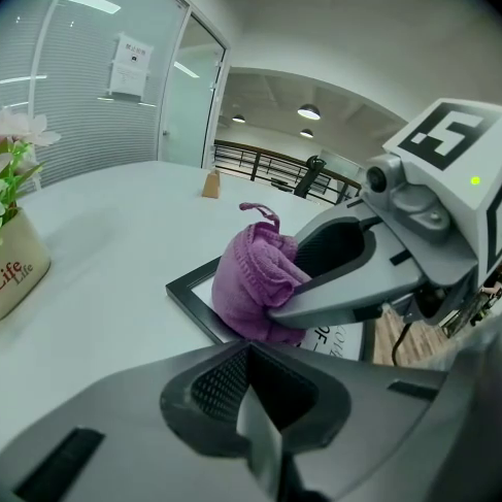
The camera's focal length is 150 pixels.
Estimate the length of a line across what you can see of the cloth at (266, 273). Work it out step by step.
Physical size ~ 7.0 cm
Edges: (218, 269), (309, 277)
Size in pixels = sqrt((309 - 218)**2 + (277 - 269)**2) = 91 px
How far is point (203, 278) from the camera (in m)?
0.159
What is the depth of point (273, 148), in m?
4.194
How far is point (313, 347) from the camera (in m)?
0.127
